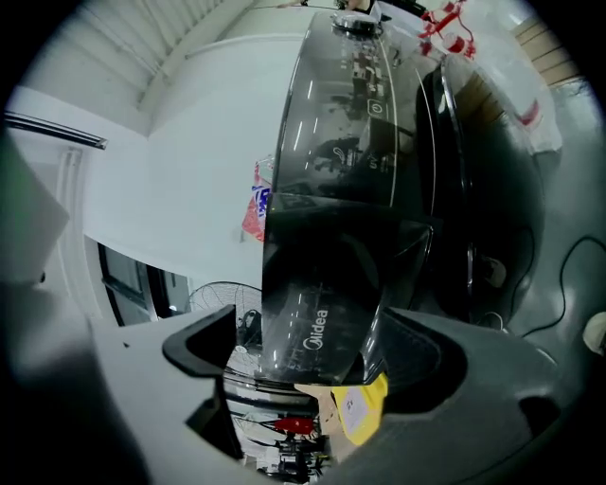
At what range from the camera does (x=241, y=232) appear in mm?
757

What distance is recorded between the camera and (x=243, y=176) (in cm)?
65.9

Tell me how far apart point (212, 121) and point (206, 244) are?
72.5cm

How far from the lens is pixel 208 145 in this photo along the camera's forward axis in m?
0.597

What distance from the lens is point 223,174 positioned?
0.658m

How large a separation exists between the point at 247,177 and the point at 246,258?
448mm

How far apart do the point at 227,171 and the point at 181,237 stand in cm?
56.8

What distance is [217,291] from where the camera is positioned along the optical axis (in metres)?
0.734

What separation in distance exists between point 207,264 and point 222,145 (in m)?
0.727

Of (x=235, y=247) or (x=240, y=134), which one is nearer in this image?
(x=240, y=134)

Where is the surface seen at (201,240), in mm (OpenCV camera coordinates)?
(-653, 1, 786)

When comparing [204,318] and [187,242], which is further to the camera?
[187,242]

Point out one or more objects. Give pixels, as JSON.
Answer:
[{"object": "glossy dark detergent drawer", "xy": [322, 304]}]

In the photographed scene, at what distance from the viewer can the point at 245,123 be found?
577mm

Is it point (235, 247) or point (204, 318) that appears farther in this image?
point (235, 247)

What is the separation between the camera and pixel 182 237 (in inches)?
31.13

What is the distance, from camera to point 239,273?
0.827 metres

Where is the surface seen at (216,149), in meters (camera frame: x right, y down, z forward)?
(-0.465, -0.479, 0.607)
